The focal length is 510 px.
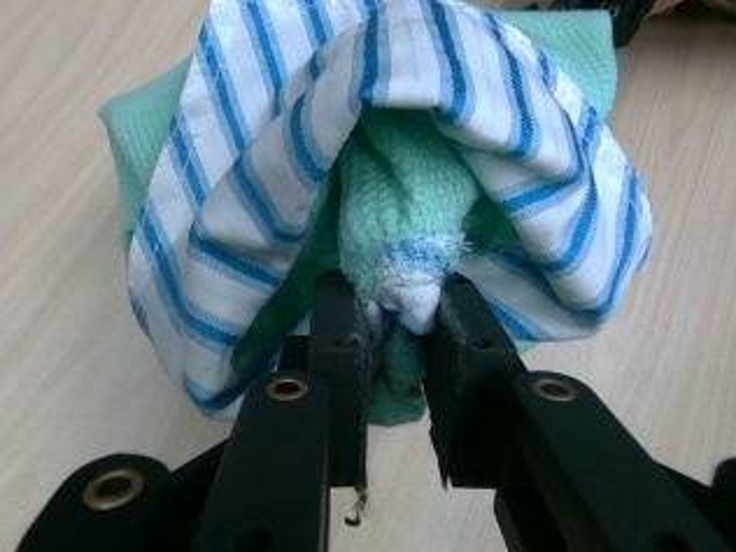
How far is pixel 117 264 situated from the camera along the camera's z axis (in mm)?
203

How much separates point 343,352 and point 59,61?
238 mm

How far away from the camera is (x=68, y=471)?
0.577 ft

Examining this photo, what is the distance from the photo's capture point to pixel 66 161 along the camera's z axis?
21.5 cm

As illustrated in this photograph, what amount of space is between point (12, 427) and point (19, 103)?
0.471ft

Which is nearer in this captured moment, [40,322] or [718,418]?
[40,322]

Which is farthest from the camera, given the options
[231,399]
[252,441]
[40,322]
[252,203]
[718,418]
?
[718,418]

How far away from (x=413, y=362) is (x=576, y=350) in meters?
0.148

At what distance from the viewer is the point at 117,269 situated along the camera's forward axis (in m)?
0.203

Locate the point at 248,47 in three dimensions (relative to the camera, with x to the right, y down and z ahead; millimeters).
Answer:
(-23, -44, 97)

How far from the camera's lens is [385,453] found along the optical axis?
195mm

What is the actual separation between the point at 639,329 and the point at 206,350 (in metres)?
0.201

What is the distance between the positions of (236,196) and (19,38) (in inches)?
9.06

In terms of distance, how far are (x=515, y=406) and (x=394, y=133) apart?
5.0 centimetres

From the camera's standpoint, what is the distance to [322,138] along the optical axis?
7.6 cm

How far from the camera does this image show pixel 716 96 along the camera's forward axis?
280mm

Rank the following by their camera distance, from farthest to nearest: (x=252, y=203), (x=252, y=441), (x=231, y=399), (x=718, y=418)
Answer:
1. (x=718, y=418)
2. (x=231, y=399)
3. (x=252, y=203)
4. (x=252, y=441)

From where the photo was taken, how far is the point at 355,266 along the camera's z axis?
95 millimetres

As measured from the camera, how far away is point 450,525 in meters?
0.190

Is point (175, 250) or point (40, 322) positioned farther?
point (40, 322)

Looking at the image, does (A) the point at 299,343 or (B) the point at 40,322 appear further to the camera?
(B) the point at 40,322

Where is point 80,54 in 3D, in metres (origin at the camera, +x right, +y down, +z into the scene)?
(-0.137, -0.106, 0.234)

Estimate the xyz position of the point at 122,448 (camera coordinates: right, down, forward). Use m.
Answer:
(-0.091, 0.064, 0.181)
